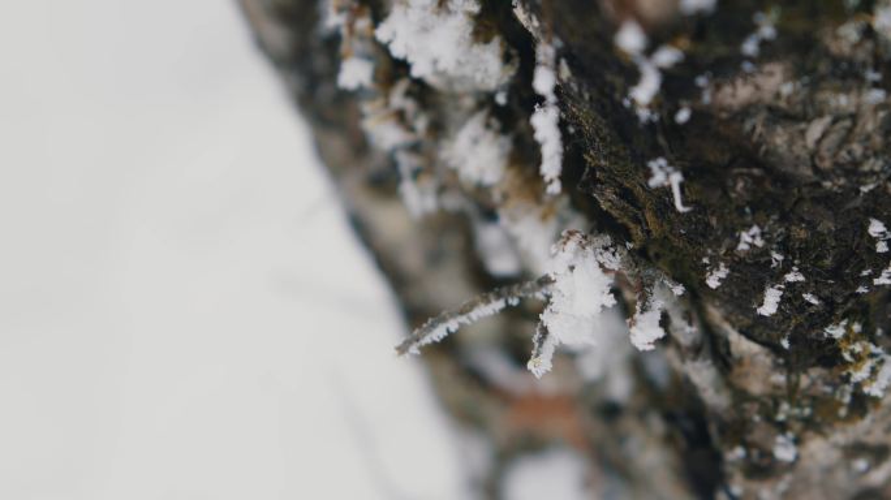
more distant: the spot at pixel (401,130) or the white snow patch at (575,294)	spot at pixel (401,130)
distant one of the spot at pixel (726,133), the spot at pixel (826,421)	spot at pixel (826,421)
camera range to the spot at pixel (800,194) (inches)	5.7
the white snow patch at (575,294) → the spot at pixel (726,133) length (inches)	1.8
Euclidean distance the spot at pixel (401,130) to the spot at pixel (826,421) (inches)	5.4
